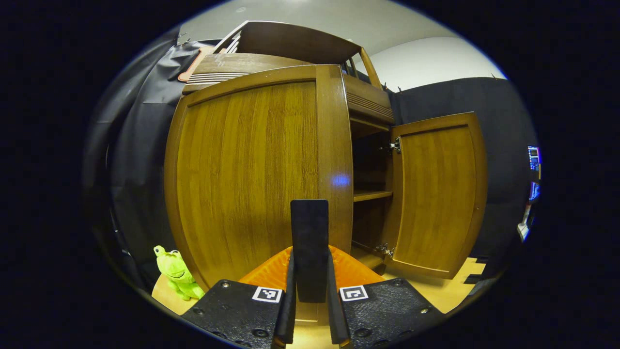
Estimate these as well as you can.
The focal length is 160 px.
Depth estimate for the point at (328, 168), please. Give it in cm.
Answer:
It's roughly 15.4 centimetres from the lens.
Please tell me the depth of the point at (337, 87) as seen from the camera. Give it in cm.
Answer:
I'd say 15.6 centimetres.
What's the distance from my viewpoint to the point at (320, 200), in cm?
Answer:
Its depth is about 11.0 centimetres.
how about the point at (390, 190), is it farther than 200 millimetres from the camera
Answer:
Yes
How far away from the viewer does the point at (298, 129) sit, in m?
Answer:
About 0.157 metres.
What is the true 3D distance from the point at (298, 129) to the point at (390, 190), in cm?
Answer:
Straight line: 35.0 centimetres.
